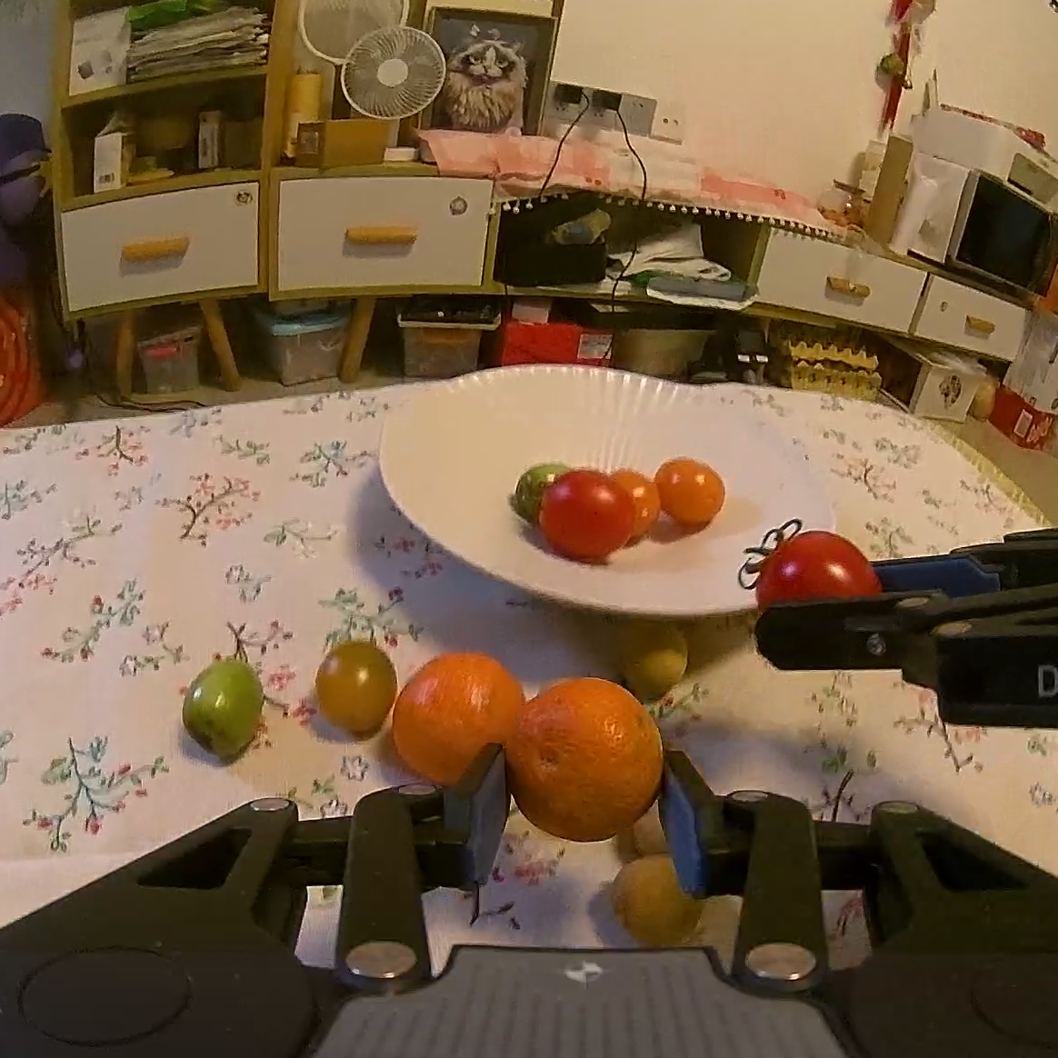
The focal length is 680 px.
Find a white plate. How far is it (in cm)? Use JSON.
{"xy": [458, 446], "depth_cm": 32.1}
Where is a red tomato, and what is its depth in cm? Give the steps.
Location: (584, 516)
Opposite edges: (540, 507), (633, 523)
Span in pixels = sqrt((633 - 540)**2 + (523 - 507)**2) = 94 px
True span ~ 4.0 cm
Depth = focal length * true span / span in pixels = 680 * 4.0 / 94 = 28.9 cm
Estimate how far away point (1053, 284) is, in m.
1.362
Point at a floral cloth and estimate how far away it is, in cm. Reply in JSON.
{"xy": [64, 573], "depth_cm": 24.4}
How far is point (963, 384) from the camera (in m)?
1.519
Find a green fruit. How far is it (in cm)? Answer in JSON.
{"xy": [226, 697], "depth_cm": 19.6}
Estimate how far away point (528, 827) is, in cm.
20.7
